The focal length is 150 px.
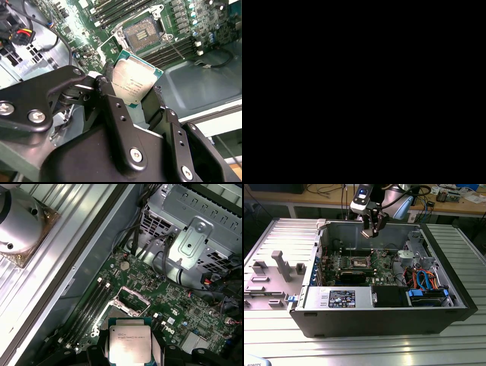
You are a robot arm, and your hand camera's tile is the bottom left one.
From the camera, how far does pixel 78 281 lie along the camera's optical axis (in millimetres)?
245

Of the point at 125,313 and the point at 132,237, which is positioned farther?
the point at 132,237

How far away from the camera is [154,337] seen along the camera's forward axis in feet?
0.433

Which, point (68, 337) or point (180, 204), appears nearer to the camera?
point (180, 204)

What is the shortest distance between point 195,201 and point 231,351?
11.86 inches

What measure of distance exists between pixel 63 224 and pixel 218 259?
1.131 feet

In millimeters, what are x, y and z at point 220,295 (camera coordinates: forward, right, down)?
(310, 208, 38)

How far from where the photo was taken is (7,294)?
35.6cm

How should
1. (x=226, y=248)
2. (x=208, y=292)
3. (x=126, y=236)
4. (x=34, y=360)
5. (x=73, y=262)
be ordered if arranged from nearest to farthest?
(x=73, y=262) < (x=226, y=248) < (x=34, y=360) < (x=208, y=292) < (x=126, y=236)

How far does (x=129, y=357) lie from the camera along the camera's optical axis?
0.481 feet

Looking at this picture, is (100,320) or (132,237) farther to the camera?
(132,237)

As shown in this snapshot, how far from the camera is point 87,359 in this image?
9.9cm

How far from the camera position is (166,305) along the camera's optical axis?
1.042 feet

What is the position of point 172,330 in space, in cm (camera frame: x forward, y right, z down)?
(31.2, 10.8, 11.1)

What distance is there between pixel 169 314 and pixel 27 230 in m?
0.352

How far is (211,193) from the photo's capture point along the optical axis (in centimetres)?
25.6

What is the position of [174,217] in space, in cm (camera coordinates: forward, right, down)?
(25.1, 9.0, -10.0)

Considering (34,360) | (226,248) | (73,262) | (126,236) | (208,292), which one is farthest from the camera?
(126,236)

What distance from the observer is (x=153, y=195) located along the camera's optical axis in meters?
0.255

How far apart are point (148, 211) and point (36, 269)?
0.286 metres

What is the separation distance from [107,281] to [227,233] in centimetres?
23.4

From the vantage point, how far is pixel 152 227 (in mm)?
301

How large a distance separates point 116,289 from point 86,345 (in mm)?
133
